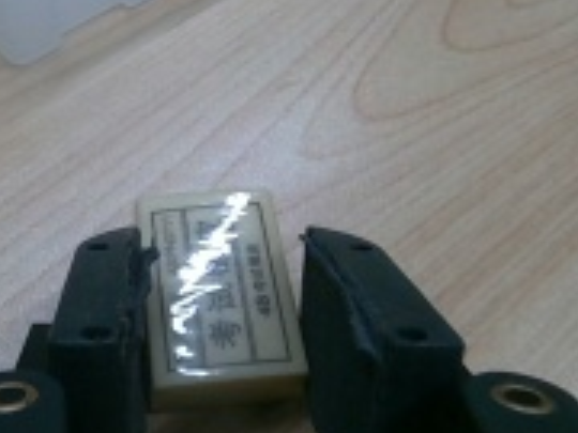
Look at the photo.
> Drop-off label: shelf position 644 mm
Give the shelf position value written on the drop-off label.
644 mm
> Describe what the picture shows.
A black two-fingered gripper is positioned around a small wrapped eraser with Chinese characters on a light wood-grain surface.
> In this picture, how far from the camera is the surface at (8, 123)?
roughly 0.129 m
> Which one is more distant from the lens: the surface at (547, 161) or the small wrapped eraser at (219, 306)?
the surface at (547, 161)
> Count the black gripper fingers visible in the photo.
Two
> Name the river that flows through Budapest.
The Danube flows through Budapest.
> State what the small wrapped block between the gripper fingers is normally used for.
Erasing pencil marks
